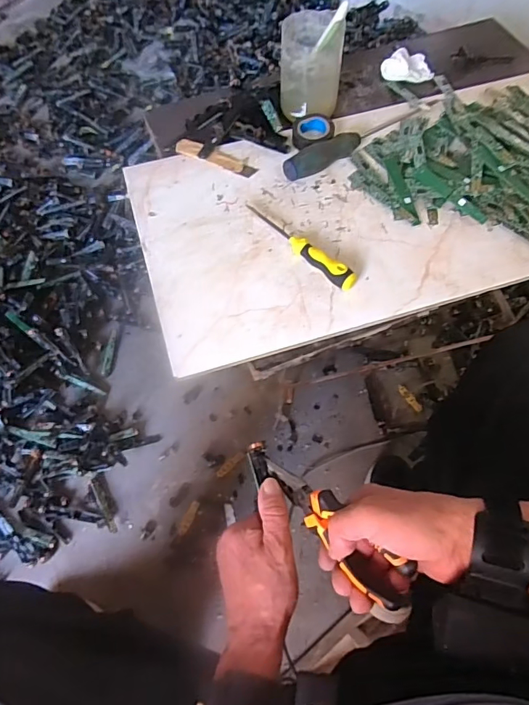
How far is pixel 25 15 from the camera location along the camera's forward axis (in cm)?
134.4

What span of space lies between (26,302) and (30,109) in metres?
0.63

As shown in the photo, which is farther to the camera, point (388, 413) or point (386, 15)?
point (386, 15)

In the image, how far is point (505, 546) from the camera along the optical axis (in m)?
0.28

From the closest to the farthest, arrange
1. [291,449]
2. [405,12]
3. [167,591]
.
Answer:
[167,591], [291,449], [405,12]

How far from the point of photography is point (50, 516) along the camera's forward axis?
780mm

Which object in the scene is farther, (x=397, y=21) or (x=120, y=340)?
(x=397, y=21)

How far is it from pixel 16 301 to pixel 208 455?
455mm

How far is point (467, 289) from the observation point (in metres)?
0.48

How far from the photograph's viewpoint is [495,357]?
46.1 cm

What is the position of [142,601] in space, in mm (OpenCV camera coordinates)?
(-197, 402, 749)

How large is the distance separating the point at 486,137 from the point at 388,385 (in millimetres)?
481

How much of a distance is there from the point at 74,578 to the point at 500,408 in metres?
0.70

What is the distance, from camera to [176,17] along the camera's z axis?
49.92 inches

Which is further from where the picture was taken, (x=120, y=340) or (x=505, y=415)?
(x=120, y=340)

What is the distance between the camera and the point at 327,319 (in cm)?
46.6

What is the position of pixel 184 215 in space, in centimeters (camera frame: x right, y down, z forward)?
(-9.0, -15.4, 52.4)

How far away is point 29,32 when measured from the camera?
129.7 centimetres

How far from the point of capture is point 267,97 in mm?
585

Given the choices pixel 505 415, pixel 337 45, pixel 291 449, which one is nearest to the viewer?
pixel 505 415

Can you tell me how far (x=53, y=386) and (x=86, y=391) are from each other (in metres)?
0.06

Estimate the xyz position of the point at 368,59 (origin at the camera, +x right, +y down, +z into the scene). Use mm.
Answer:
(146, -413, 654)

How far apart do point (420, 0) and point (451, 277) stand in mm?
1045
